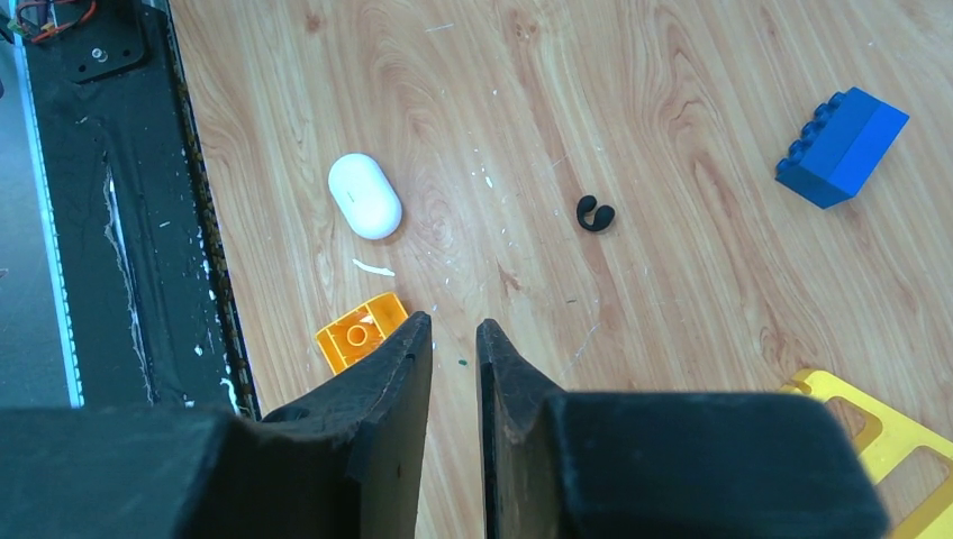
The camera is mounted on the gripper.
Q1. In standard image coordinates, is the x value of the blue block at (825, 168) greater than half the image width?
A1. Yes.

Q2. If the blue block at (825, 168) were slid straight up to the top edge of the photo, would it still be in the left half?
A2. No.

